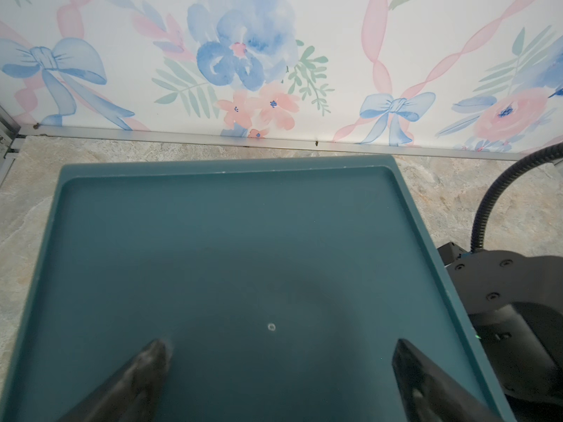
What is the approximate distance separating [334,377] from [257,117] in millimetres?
410

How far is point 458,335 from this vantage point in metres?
0.119

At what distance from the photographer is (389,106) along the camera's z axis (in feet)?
1.463

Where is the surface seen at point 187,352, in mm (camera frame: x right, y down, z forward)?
(-39, 55, 98)

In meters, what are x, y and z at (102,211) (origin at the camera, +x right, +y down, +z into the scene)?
(-0.090, 0.000, 0.119)

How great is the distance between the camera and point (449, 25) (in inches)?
13.60

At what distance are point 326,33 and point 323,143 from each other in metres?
0.179

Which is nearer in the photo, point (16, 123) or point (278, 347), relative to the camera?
point (278, 347)

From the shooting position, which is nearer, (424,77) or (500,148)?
(424,77)

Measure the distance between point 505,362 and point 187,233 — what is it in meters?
0.178

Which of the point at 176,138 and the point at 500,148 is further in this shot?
the point at 500,148

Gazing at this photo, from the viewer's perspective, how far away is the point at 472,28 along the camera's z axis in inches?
13.81

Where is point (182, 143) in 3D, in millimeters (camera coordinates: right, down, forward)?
(-173, -110, 414)

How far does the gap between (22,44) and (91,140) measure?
12.5cm

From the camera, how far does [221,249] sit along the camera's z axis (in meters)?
0.120

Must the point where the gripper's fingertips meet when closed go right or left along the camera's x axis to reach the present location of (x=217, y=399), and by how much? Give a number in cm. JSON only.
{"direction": "left", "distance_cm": 2.5}

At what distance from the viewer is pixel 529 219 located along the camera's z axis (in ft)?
1.543

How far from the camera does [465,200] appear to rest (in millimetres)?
464

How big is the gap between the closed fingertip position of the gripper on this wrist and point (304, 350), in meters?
0.016

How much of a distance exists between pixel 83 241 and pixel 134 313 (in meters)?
0.042

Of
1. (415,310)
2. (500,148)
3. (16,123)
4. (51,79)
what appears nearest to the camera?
(415,310)

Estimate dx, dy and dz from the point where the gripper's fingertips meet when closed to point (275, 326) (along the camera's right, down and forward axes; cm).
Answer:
(-0.3, -0.3, 1.3)

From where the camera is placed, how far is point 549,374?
112 mm

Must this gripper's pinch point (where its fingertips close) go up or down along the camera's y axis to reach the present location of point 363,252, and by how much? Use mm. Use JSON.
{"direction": "up", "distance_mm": 30}

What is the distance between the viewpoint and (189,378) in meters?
0.094

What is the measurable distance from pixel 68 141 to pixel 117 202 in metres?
0.374

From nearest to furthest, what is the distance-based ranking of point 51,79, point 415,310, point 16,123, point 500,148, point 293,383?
point 293,383, point 415,310, point 51,79, point 16,123, point 500,148
